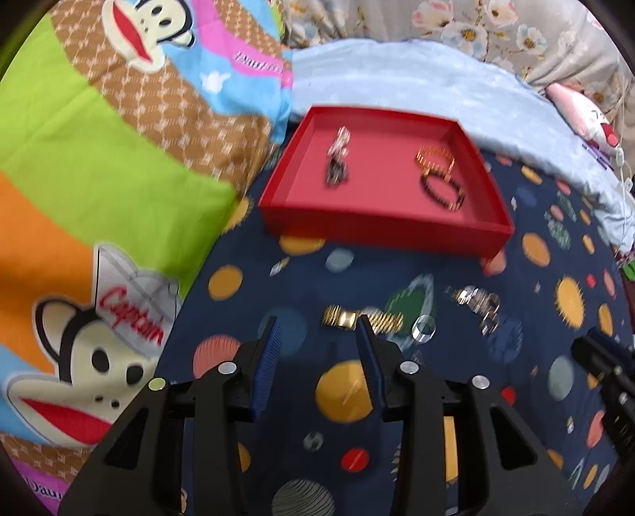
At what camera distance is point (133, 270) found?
0.158m

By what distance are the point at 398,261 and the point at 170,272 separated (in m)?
0.213

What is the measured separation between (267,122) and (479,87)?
0.677 m

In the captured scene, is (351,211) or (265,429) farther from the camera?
(351,211)

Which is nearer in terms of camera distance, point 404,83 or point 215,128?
point 215,128

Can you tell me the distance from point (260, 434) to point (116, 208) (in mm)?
215

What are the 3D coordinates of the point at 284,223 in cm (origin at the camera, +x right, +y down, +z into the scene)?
(-3.1, -3.3, 22.6)

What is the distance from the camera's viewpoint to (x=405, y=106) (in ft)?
1.131

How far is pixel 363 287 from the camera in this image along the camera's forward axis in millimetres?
210

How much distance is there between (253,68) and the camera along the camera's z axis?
366 millimetres

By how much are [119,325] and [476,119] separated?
1.950 feet

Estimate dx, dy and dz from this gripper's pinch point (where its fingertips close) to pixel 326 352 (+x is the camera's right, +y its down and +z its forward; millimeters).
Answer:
(7, 39, 51)

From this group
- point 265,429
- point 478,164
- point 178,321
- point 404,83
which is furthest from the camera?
point 404,83

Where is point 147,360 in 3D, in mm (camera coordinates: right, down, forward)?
(-164, 98, 179)

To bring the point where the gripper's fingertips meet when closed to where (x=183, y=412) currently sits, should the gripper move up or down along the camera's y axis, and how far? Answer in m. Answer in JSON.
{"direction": "down", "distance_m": 0.017}

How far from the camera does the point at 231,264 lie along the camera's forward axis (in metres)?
0.236

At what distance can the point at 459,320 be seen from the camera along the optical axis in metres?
0.184

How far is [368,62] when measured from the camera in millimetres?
540

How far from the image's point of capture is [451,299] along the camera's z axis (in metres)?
0.196

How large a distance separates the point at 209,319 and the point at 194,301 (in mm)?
28

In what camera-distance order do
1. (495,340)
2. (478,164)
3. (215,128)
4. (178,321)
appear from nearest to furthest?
(495,340) → (178,321) → (478,164) → (215,128)

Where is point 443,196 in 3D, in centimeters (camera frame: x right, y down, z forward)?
(15.6, -7.6, 26.6)

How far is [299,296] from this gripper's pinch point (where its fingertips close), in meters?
0.081

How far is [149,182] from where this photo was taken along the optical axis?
183 millimetres

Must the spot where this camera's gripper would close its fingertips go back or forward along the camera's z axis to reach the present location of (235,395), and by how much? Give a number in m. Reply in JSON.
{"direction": "back", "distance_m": 0.064}

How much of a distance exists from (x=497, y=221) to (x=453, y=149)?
18.0cm

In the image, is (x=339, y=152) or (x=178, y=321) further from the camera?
(x=339, y=152)
